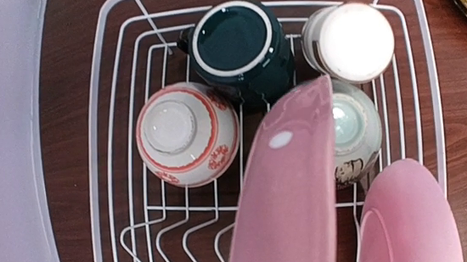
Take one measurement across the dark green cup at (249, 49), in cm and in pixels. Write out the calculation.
Real size: about 7.6 cm
Opposite edges: (208, 83), (280, 25)
Size in the image = sqrt((280 - 208)^2 + (83 - 25)^2) = 92 px
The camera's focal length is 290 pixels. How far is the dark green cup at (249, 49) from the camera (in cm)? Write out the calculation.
Distance from the camera = focal length * real size / size in the image = 290 * 7.6 / 92 = 24.0 cm
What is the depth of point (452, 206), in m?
0.31
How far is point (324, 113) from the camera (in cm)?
8.0
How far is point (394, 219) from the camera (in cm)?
16.7
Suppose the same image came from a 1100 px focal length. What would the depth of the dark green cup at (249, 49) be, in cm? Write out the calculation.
Distance from the camera = focal length * real size / size in the image = 1100 * 7.6 / 92 = 90.9 cm
